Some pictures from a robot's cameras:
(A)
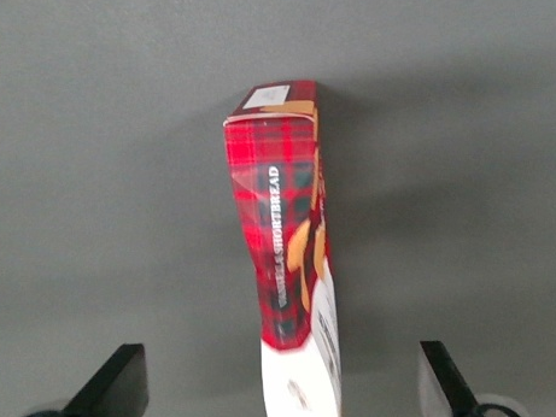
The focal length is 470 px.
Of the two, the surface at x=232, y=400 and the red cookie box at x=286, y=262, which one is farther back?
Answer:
The surface at x=232, y=400
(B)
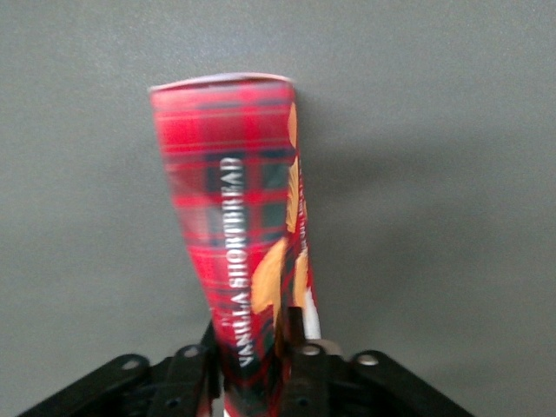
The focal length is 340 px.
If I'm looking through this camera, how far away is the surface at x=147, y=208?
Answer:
8.4 inches
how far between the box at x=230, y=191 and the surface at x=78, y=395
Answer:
2.9 inches
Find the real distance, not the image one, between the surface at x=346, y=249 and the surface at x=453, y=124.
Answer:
3.9 inches
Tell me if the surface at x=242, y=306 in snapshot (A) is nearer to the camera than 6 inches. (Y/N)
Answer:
N
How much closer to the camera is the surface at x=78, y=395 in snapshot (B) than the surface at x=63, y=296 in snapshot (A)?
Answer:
10.9 inches
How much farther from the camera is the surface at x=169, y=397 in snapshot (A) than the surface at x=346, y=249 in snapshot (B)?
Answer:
7.2 inches
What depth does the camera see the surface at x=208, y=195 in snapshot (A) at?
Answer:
13.2 inches
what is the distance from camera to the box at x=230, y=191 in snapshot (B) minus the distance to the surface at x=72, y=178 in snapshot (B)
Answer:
-3.9 inches
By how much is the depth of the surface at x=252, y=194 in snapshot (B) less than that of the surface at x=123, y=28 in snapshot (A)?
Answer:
7.3 inches
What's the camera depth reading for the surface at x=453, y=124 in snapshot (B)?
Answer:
7.9 inches
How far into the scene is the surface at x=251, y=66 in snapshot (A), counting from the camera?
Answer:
11.8 inches
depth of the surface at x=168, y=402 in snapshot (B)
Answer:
3.4 inches
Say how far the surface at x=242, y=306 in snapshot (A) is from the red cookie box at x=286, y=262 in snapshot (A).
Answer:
6.1 inches
